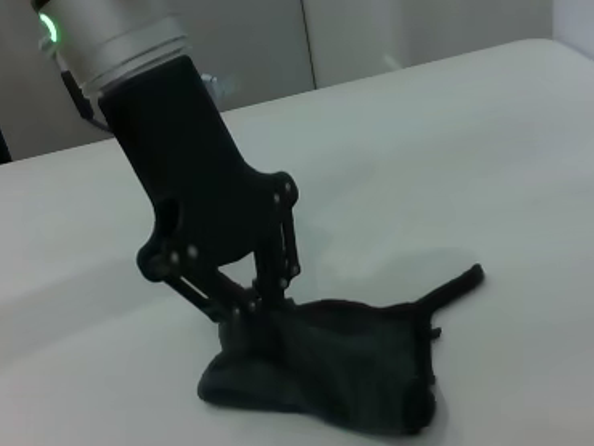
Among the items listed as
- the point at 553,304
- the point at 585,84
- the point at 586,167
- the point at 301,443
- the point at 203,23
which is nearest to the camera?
the point at 301,443

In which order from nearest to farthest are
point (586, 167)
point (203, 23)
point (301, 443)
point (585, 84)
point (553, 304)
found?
point (301, 443)
point (553, 304)
point (586, 167)
point (585, 84)
point (203, 23)

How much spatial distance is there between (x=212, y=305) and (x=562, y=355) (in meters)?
0.170

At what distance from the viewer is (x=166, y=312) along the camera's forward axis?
54.3cm

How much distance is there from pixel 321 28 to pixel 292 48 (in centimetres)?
8.7

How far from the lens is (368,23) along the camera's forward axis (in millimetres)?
1576

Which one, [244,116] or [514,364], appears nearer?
[514,364]

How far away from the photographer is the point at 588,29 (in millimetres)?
768

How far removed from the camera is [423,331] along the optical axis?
1.575ft

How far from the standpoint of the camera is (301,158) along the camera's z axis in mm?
687

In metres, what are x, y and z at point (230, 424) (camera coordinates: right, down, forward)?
(-0.031, 0.094, 0.454)

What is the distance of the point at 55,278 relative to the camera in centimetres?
59.0

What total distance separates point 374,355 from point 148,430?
4.45 inches

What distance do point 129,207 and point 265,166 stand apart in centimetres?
9.9

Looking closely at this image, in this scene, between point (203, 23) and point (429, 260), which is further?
point (203, 23)

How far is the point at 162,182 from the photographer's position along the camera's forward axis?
41.2 cm

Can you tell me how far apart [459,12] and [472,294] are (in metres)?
0.822

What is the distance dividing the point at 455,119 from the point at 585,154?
4.25 inches

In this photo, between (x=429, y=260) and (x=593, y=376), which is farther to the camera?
(x=429, y=260)

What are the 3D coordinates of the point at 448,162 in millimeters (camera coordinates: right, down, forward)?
(103, -41, 655)

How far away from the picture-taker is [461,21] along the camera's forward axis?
1.273 metres

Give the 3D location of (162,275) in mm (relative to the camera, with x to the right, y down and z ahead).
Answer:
(-60, 23, 435)

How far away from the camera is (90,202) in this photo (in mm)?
671
